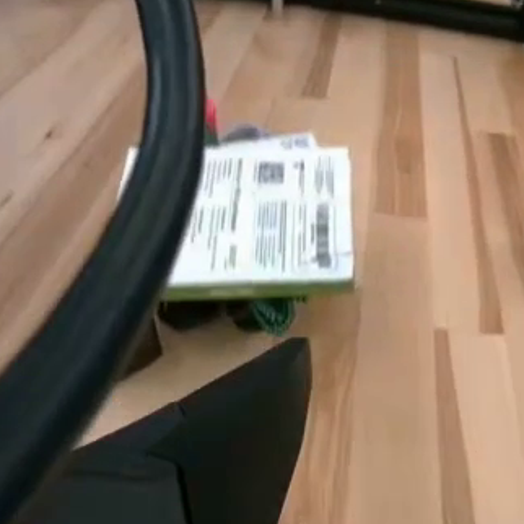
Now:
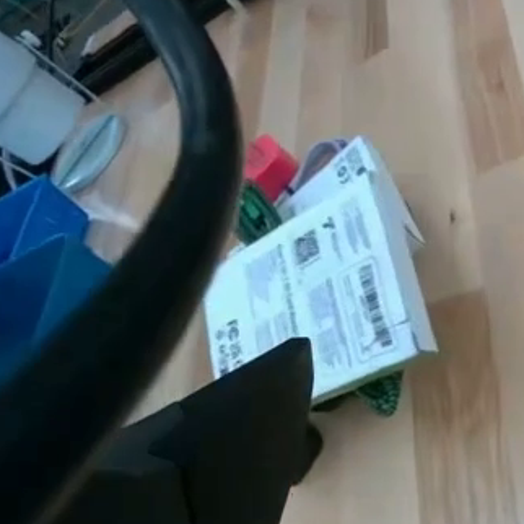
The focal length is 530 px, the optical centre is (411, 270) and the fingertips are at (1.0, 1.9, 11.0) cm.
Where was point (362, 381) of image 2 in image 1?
[277, 290]
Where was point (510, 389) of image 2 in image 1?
[364, 365]
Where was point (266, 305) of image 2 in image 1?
[207, 197]
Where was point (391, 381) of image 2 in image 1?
[293, 303]
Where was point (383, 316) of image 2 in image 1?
[328, 245]
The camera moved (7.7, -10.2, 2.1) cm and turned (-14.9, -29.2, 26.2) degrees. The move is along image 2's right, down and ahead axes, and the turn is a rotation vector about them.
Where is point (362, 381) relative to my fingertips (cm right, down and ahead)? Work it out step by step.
Match in image 1: (277, 290)
Lens distortion: small
Corrected for the turn = (277, 290) rotated by (14.9, 29.2, -26.2) degrees = (536, 148)
Parallax in y = 148 - 381 = -233 px
Pixels from centre = 148 - 270 = -122 px
Depth = (focal length * move down - pixels from centre * move ahead) / parallax = (530 * (-10.2) - (-122) * 2.1) / (-233) = (-5406 - (-256.2)) / (-233) = -5149.8 / (-233) = 22.1 cm
Right of the camera = (x - centre x) * depth / focal length = (362 - 411) * 22.1 / 530 = -2.0 cm
Down from the camera = (y - centre y) * depth / focal length = (381 - 270) * 22.1 / 530 = 4.6 cm
From the fingertips = (right, down, depth) - fingertips = (-2.0, 4.6, 22.1) - (1.0, 1.9, 11.0) = (-3.0, 2.7, 11.1) cm
Is that point where the fingertips would close? no
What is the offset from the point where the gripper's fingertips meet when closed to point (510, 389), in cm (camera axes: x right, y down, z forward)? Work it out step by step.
Match in image 1: (364, 365)
Lens distortion: small
Corrected for the turn = (364, 365) rotated by (14.9, 29.2, -26.2) degrees = (658, 176)
Parallax in y = 176 - 389 = -213 px
Pixels from centre = 176 - 270 = -94 px
Depth = (focal length * move down - pixels from centre * move ahead) / parallax = (530 * (-10.2) - (-94) * 2.1) / (-213) = (-5406 - (-197.4)) / (-213) = -5208.6 / (-213) = 24.5 cm
Right of the camera = (x - centre x) * depth / focal length = (510 - 411) * 24.5 / 530 = 4.6 cm
Down from the camera = (y - centre y) * depth / focal length = (389 - 270) * 24.5 / 530 = 5.5 cm
From the fingertips = (right, down, depth) - fingertips = (4.6, 5.5, 24.5) - (1.0, 1.9, 11.0) = (3.6, 3.6, 13.5) cm
Is that point where the fingertips would close? no
